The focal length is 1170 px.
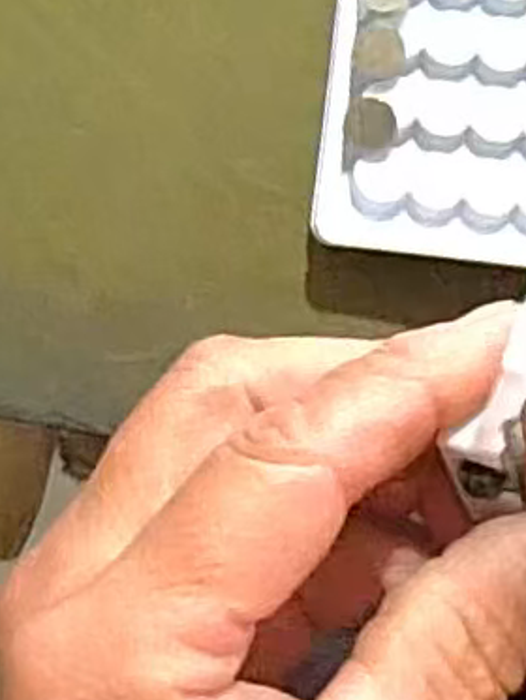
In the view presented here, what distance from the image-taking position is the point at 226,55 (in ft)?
0.87

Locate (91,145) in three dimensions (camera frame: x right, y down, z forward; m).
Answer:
(-0.039, -0.047, 0.263)

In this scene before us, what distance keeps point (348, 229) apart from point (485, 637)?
0.316 ft

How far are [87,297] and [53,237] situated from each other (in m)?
0.01

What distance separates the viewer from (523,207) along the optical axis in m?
0.25

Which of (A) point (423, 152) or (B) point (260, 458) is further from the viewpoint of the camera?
(A) point (423, 152)

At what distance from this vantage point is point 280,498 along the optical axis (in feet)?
0.57

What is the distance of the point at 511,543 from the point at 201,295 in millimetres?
98

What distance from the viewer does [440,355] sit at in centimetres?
18.8

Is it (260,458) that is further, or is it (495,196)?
(495,196)

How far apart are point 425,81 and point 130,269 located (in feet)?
0.25

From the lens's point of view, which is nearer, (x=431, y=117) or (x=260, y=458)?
(x=260, y=458)

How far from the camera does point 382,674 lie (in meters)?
0.19

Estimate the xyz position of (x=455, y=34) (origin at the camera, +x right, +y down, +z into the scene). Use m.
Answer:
(0.042, -0.069, 0.252)

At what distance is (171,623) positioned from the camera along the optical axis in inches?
6.67

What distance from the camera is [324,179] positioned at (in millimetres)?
249

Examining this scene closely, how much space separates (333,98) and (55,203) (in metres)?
0.07

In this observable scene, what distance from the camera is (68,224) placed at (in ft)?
0.85

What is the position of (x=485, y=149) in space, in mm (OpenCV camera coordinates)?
(48, -44, 254)

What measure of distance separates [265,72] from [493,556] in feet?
0.41

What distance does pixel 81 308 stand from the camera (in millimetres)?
260
